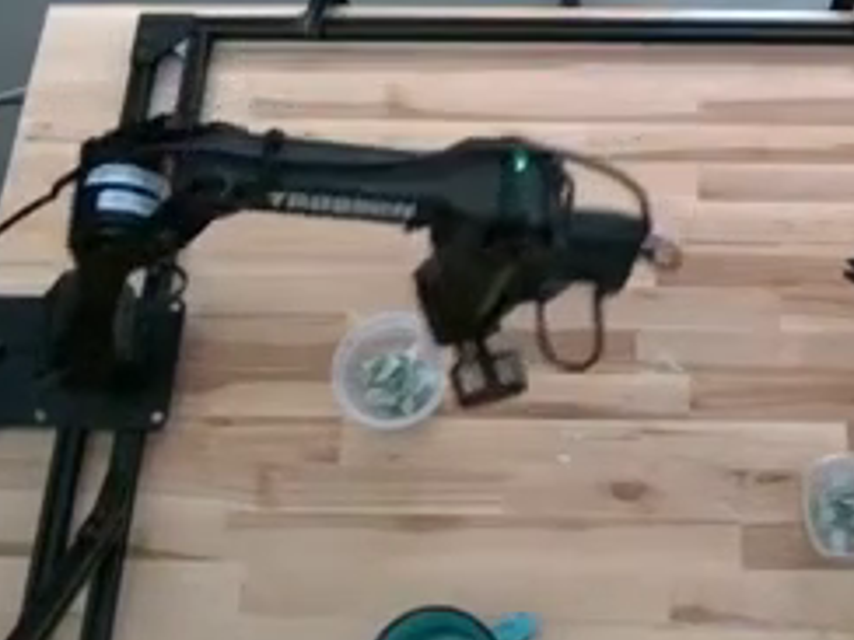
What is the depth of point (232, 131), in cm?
68.3
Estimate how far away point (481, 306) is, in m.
0.843
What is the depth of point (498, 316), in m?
0.882
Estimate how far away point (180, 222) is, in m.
0.689
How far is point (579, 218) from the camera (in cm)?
78.7
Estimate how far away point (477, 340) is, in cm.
86.0
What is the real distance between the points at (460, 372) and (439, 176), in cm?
19.5
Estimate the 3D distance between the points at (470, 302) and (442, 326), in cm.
6.0
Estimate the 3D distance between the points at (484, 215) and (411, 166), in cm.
5.7
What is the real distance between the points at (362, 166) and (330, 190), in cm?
2.6
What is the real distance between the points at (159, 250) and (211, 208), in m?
0.047
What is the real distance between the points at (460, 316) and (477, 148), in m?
0.187
